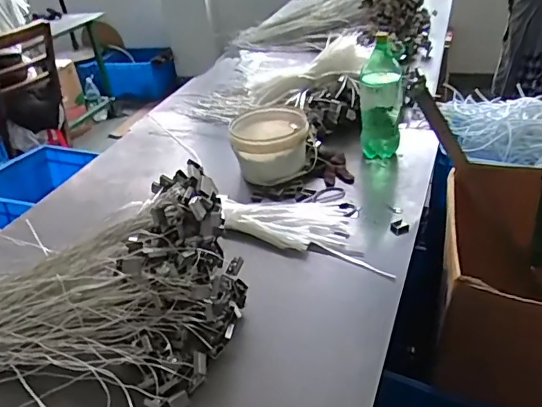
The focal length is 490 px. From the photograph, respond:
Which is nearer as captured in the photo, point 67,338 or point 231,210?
point 67,338

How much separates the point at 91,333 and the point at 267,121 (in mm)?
768

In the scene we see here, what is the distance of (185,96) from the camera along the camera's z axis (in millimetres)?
2056

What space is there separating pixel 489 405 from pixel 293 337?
0.479 metres

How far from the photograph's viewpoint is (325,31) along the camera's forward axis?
8.066 feet

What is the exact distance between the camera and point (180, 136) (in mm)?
1708

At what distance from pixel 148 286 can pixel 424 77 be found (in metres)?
1.507

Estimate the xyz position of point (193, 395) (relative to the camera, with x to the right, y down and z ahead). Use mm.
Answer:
(-122, 300, 766)

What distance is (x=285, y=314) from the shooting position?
0.920 meters

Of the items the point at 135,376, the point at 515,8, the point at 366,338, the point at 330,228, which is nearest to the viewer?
the point at 135,376

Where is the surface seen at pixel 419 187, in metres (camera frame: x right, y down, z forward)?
(0.384, -0.042, 1.273)

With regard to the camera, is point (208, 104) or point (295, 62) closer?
point (208, 104)

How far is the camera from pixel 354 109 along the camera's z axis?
5.150ft

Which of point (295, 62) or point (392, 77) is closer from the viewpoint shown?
point (392, 77)

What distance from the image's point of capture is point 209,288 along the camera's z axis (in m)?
0.817

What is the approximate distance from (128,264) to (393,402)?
2.332 ft

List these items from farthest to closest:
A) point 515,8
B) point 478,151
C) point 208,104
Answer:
point 515,8 > point 208,104 > point 478,151

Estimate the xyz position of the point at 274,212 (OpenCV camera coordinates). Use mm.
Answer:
(9, 22, 1142)

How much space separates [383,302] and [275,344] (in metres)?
0.226

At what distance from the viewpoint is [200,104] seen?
1.946 metres

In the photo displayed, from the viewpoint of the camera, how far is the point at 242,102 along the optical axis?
6.042 feet

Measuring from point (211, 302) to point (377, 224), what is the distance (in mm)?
475

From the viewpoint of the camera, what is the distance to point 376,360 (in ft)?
2.843
